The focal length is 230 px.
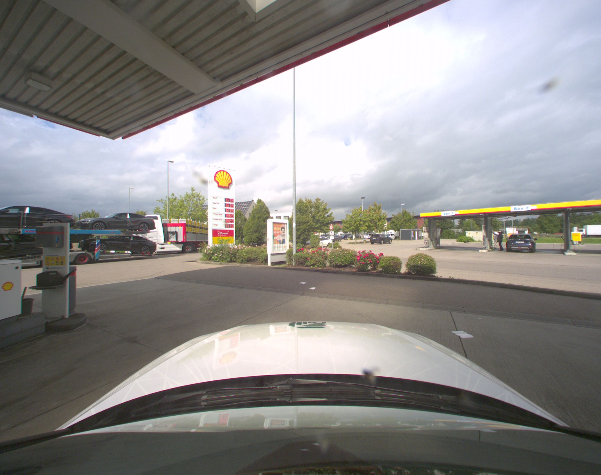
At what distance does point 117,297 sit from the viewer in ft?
20.8

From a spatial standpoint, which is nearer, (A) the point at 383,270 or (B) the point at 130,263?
(A) the point at 383,270

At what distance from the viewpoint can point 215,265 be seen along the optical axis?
13866 mm

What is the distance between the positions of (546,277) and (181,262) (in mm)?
20020

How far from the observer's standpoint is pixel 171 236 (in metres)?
23.2

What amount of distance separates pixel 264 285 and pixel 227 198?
1234 centimetres

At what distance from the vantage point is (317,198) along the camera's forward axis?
33.3 m

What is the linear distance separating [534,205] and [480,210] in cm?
323

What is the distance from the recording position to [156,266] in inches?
545

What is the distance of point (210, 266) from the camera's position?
1346 cm

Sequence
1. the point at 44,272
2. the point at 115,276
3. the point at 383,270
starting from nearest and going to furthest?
1. the point at 44,272
2. the point at 383,270
3. the point at 115,276

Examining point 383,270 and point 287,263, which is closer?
point 383,270

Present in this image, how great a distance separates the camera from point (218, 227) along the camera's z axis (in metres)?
17.5

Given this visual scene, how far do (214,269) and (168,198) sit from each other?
2696 inches

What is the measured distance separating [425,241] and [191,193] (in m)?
58.6

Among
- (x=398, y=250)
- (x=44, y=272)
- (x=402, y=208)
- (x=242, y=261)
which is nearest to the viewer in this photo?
(x=44, y=272)

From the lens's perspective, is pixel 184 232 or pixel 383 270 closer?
pixel 383 270

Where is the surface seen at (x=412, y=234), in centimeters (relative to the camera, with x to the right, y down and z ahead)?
(2377, -70, 4798)

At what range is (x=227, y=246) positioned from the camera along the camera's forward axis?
14546mm

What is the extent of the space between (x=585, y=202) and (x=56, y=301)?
2627cm

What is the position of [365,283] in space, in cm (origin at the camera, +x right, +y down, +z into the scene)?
(209, 148, 733)

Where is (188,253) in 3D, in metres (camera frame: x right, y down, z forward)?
(-11.83, 1.70, 24.31)

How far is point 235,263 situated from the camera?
1385 cm
